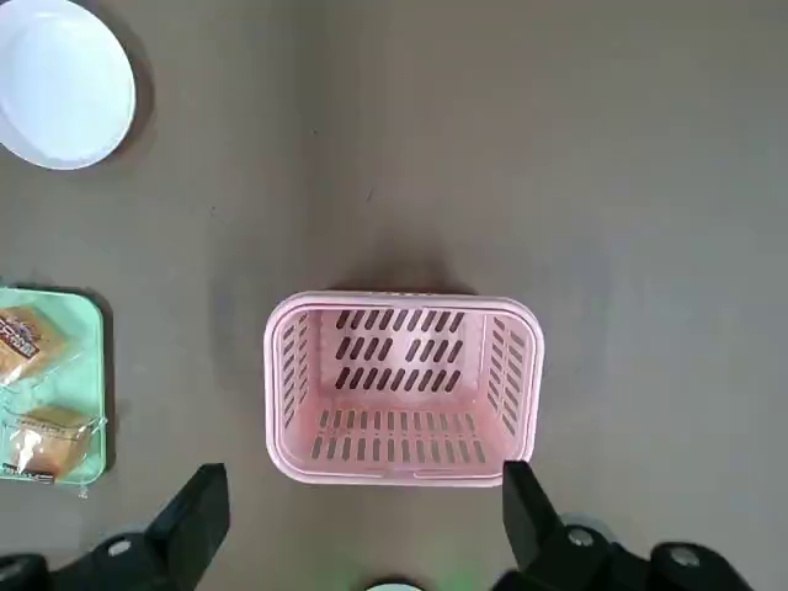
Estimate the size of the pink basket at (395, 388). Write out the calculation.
Physical size ≈ 27.7 cm
Edge pixels: (265, 386), (538, 392)
Apparent size = √((538 - 265)² + (392 - 386)²) = 273 px
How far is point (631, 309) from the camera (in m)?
0.617
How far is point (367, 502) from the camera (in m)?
0.669
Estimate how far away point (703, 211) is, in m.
0.592
